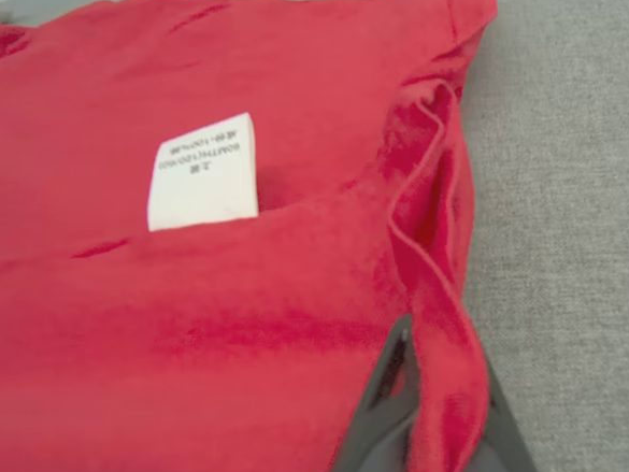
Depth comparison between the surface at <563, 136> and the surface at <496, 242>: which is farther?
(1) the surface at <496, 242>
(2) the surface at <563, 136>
2
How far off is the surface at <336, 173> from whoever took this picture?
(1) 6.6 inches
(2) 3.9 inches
1
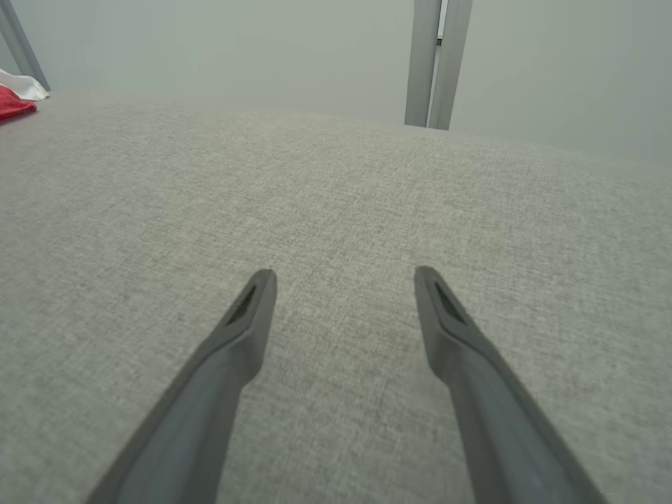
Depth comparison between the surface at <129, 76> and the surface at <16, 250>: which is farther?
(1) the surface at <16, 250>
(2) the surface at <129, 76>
2
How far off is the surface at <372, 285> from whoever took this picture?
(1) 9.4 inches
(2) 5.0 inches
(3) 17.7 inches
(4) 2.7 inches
2
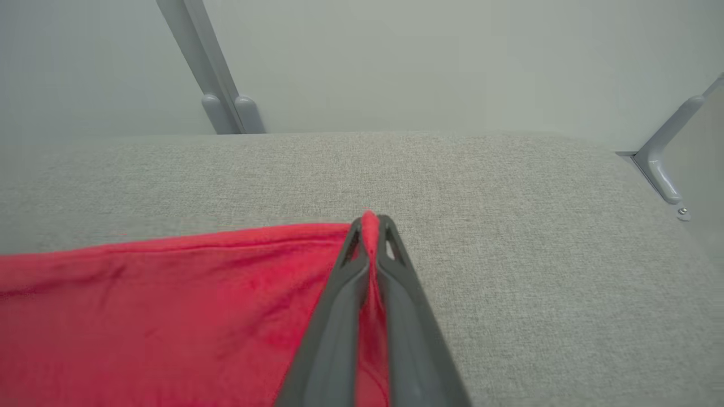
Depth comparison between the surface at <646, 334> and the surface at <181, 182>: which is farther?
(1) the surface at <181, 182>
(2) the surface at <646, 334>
1
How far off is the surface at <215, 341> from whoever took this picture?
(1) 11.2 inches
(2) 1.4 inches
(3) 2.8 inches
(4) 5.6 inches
4
